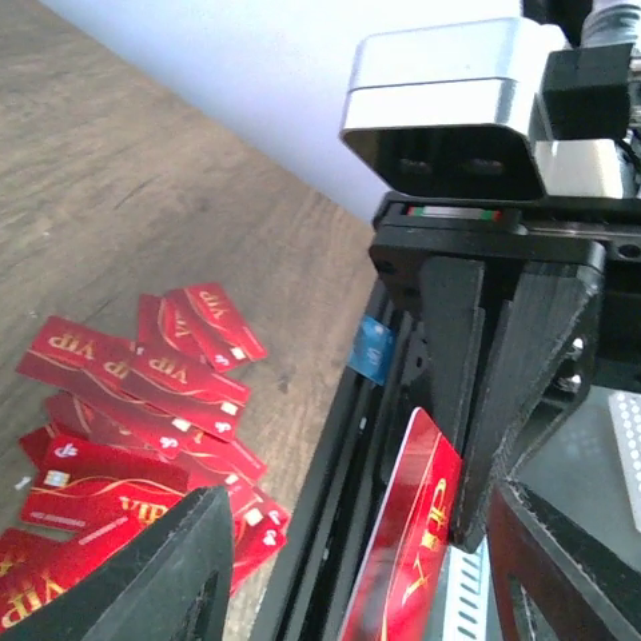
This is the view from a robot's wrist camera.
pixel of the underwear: can't see any underwear
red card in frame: yes
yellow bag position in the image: no yellow bag in this image
